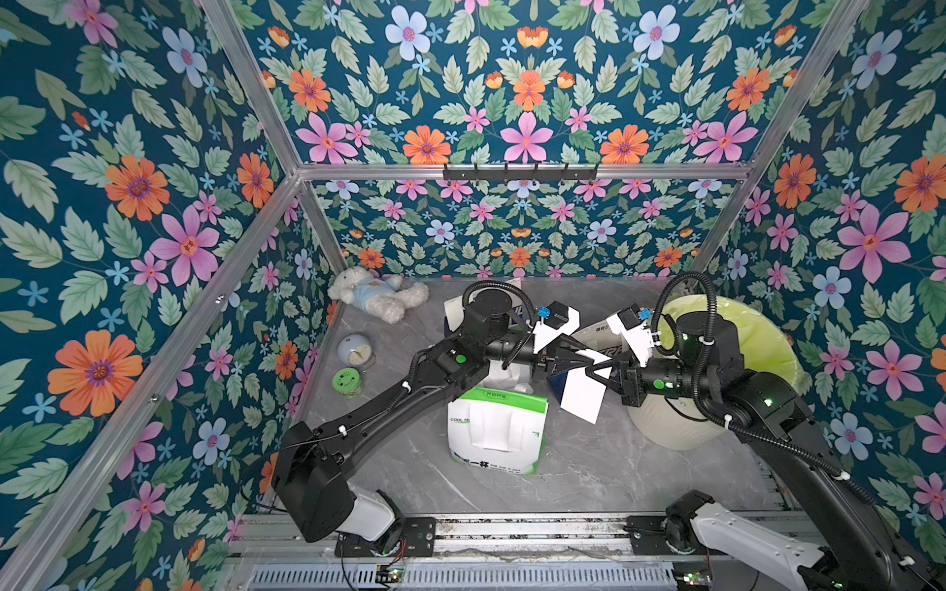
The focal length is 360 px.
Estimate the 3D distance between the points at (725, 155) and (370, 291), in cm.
103.8
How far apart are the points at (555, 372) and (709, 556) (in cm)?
53.4
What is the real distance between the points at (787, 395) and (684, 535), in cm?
37.6
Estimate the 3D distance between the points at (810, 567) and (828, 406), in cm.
44.5
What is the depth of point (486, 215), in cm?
107.8
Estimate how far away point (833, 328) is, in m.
0.751
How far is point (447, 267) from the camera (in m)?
1.225
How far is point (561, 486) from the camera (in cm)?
82.2
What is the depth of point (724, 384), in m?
0.468
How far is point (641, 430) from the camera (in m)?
0.897
